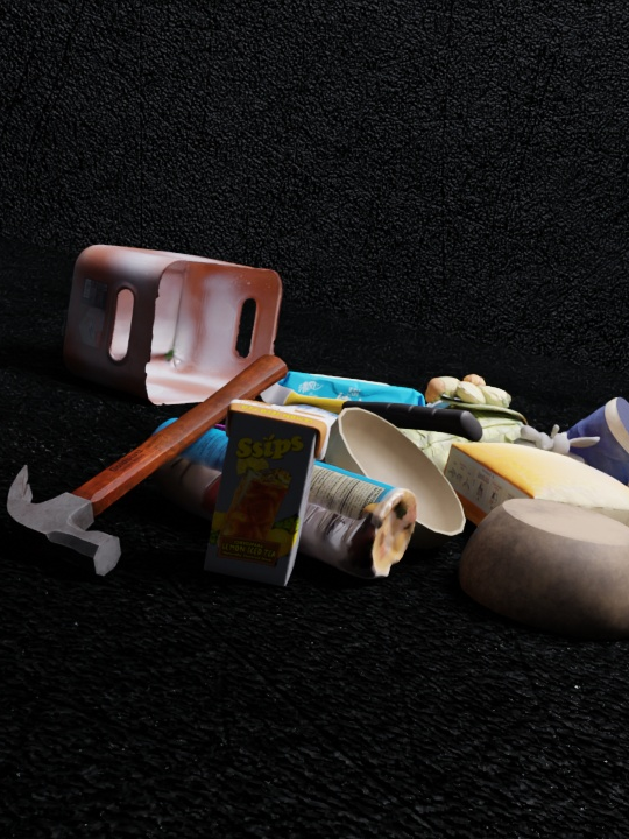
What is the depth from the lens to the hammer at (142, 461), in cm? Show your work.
Edge pixels: (283, 361), (94, 573)
Actual size across the line of sight ~ 22.5 cm
Size in pixels = sqrt((283 - 94)**2 + (573 - 361)**2) = 284 px
Focal length ~ 1070 px
Depth = focal length * actual size / size in pixels = 1070 * 22.5 / 284 = 84.8 cm
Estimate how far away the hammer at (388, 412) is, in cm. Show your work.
Edge pixels: (266, 389), (481, 428)
Actual size across the line of sight ~ 23.3 cm
Size in pixels = sqrt((481 - 266)**2 + (428 - 389)**2) = 219 px
Depth = focal length * actual size / size in pixels = 1070 * 23.3 / 219 = 113.8 cm
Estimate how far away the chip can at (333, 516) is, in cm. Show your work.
Edge pixels: (169, 463), (408, 545)
Actual size across the line of sight ~ 20.7 cm
Size in pixels = sqrt((408 - 169)**2 + (545 - 463)**2) = 253 px
Depth = focal length * actual size / size in pixels = 1070 * 20.7 / 253 = 87.5 cm
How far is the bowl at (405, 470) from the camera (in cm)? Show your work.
Edge pixels: (339, 413), (461, 533)
Actual size across the line of sight ~ 15.3 cm
Size in pixels = sqrt((461 - 339)**2 + (533 - 413)**2) = 171 px
Depth = focal length * actual size / size in pixels = 1070 * 15.3 / 171 = 95.7 cm
